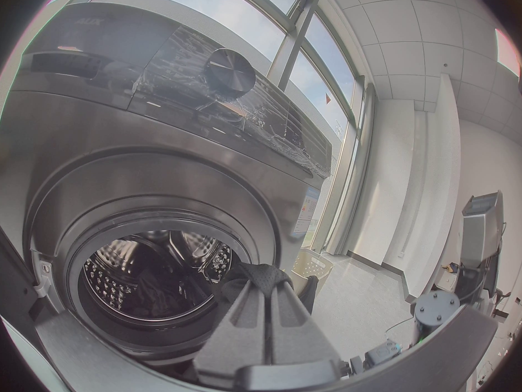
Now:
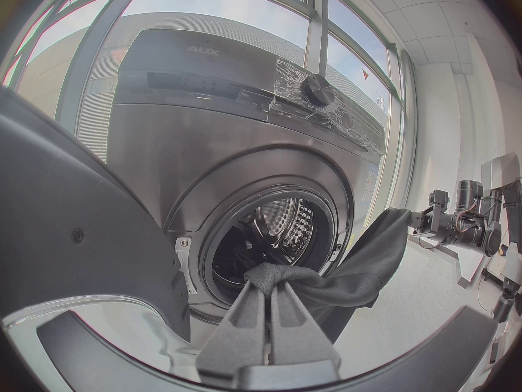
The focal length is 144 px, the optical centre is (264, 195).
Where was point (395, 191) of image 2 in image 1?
[341, 215]
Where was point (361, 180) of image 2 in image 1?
[293, 207]
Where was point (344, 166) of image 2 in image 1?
[265, 187]
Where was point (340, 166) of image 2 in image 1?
[257, 188]
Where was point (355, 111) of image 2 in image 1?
[293, 116]
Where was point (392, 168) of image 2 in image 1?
[340, 190]
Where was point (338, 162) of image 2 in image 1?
[254, 182]
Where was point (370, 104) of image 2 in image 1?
[326, 127]
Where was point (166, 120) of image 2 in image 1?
out of view
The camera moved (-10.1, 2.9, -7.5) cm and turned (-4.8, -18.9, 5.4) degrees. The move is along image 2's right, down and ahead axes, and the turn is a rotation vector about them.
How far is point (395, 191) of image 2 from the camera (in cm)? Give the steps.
Match in image 1: (341, 215)
Lens distortion: too large to triangulate
Depth ≈ 151.4 cm
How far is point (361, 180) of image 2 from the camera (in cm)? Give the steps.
Match in image 1: (293, 207)
Lens distortion: too large to triangulate
Depth ≈ 32.3 cm
